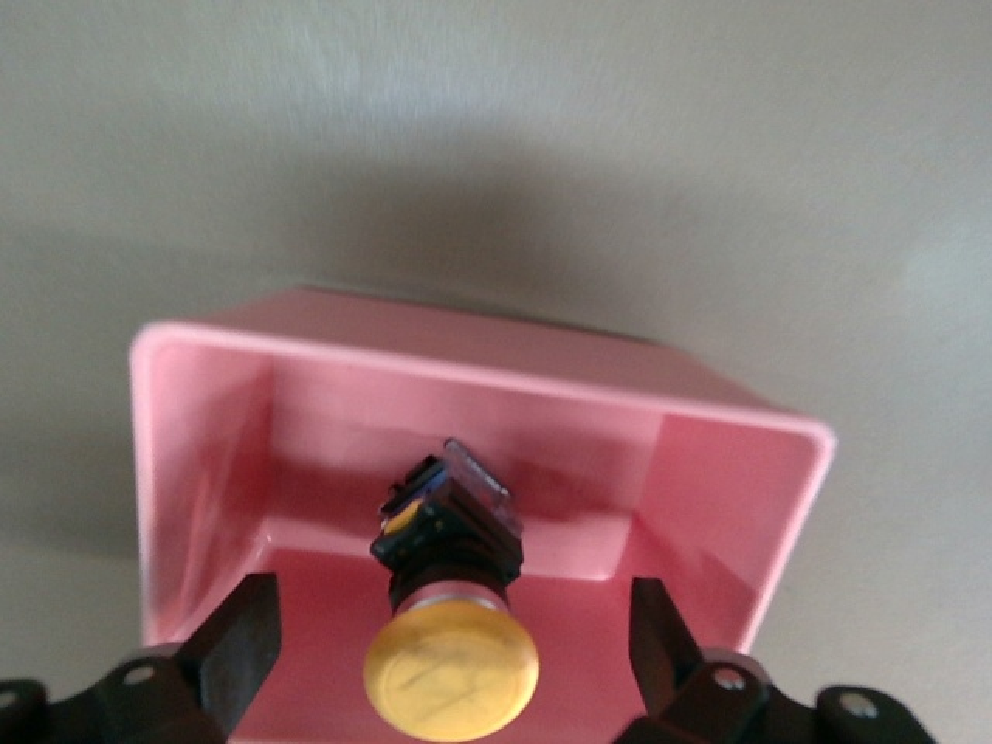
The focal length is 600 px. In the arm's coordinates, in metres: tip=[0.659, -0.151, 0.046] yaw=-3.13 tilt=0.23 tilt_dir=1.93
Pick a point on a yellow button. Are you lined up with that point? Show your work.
Yellow button: pixel (450, 670)
Going straight down, the gripper lands at: (460, 592)
Offset right in the picture: about -0.003 m
Offset up in the picture: about 0.007 m, ignoring height (the point only appears below the landing spot because of the viewpoint)
Picture right, in the arm's axes = (cos(yaw), sin(yaw)) = (cos(-3.13), sin(-3.13)) = (-1.000, -0.012)
Picture up, in the arm's axes = (-sin(yaw), cos(yaw)) = (0.012, -1.000)
Move = offset right * picture right + offset up * picture up = -0.003 * (-1.000, -0.012) + 0.007 * (0.012, -1.000) = (0.003, -0.007) m
Goal = tip + move = (0.659, -0.151) + (0.003, -0.007) = (0.662, -0.158) m
Distance to move = sqrt(0.003^2 + (-0.007)^2) = 0.008 m
Lined up (within 0.02 m)? 0.008 < 0.02, so yes
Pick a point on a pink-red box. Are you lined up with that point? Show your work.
Pink-red box: pixel (202, 465)
Going straight down, the gripper lands at: (460, 592)
Offset right in the picture: about -0.059 m
Offset up in the picture: about 0.044 m
Picture right, in the arm's axes = (cos(yaw), sin(yaw)) = (cos(-3.13), sin(-3.13)) = (-1.000, -0.012)
Picture up, in the arm's axes = (-sin(yaw), cos(yaw)) = (0.012, -1.000)
Move = offset right * picture right + offset up * picture up = -0.059 * (-1.000, -0.012) + 0.044 * (0.012, -1.000) = (0.060, -0.043) m
Goal = tip + move = (0.659, -0.151) + (0.060, -0.043) = (0.719, -0.194) m
Distance to move = sqrt(0.060^2 + (-0.043)^2) = 0.074 m
Lined up (within 0.02 m)? 0.074 >= 0.02, so no
